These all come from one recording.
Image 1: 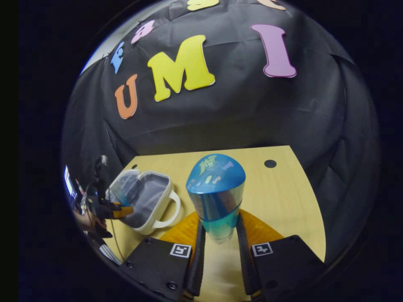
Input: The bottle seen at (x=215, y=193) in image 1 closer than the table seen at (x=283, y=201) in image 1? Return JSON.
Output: {"result": true}
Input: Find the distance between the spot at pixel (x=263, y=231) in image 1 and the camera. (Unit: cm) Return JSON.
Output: {"result_cm": 7.7}
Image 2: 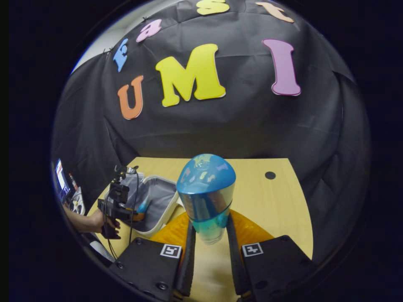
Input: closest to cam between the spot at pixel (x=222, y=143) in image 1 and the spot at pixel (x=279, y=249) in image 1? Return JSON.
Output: {"result": "spot at pixel (x=279, y=249) in image 1"}
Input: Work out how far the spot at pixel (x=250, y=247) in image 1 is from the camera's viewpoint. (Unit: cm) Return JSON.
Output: {"result_cm": 6.2}
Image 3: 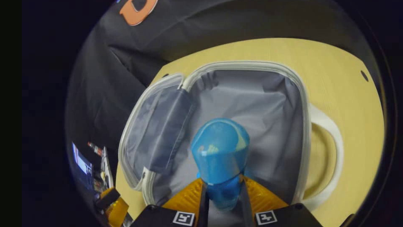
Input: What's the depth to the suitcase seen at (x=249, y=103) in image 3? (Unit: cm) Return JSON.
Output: {"result_cm": 26.0}
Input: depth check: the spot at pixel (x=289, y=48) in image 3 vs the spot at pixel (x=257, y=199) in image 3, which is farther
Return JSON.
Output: {"result": "spot at pixel (x=289, y=48) in image 3"}
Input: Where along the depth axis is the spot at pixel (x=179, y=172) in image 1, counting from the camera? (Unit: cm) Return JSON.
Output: {"result_cm": 70.0}
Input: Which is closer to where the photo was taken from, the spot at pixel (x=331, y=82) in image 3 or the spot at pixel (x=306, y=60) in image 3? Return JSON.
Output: {"result": "spot at pixel (x=331, y=82) in image 3"}
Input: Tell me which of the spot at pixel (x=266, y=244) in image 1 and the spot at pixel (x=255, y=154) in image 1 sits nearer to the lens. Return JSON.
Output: {"result": "spot at pixel (x=266, y=244) in image 1"}
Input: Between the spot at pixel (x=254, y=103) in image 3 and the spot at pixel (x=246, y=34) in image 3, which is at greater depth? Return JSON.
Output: {"result": "spot at pixel (x=246, y=34) in image 3"}
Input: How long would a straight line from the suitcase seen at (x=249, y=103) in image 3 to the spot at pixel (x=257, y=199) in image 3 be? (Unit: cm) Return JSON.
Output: {"result_cm": 21.5}
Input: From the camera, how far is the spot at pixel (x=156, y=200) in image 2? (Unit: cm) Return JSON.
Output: {"result_cm": 57.2}
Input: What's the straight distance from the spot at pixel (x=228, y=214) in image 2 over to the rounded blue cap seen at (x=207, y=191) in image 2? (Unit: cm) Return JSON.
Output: {"result_cm": 4.9}
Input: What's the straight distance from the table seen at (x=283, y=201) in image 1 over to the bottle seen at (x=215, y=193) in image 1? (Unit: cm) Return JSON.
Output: {"result_cm": 43.2}
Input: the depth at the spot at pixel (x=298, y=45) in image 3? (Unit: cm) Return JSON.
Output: {"result_cm": 33.6}
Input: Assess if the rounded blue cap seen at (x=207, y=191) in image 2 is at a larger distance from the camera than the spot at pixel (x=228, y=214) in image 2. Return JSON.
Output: {"result": false}
